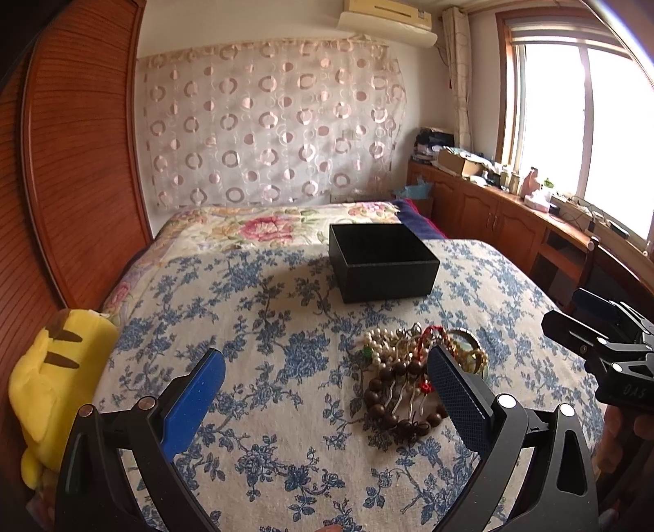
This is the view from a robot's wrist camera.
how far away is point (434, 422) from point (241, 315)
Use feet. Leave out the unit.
0.8

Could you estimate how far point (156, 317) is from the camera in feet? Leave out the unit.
0.9

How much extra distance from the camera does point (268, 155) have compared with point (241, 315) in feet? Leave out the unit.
5.2

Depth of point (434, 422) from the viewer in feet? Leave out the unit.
0.6

